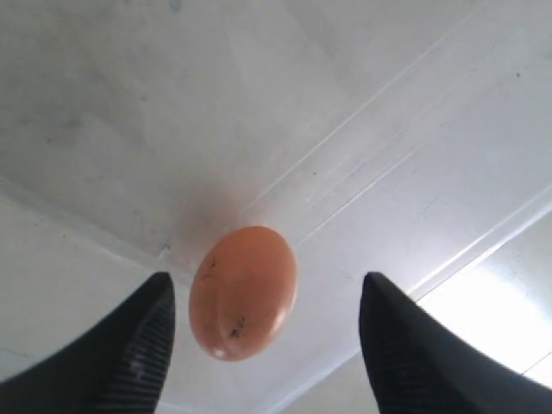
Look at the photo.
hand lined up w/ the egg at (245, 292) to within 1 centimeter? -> No.
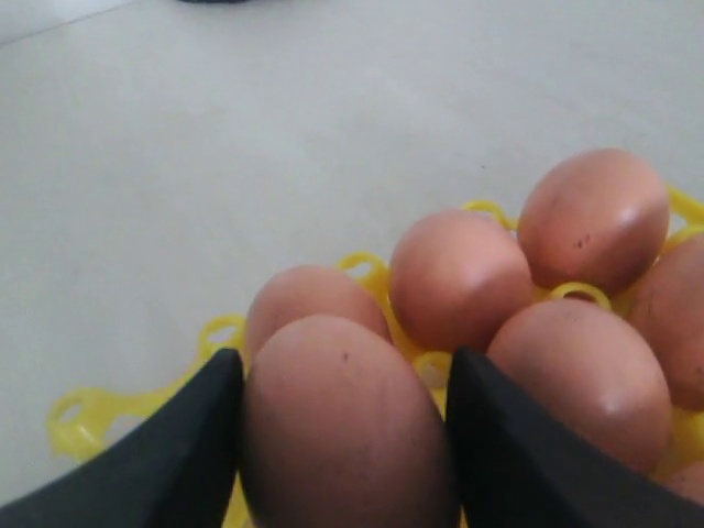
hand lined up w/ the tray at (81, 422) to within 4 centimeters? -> No.
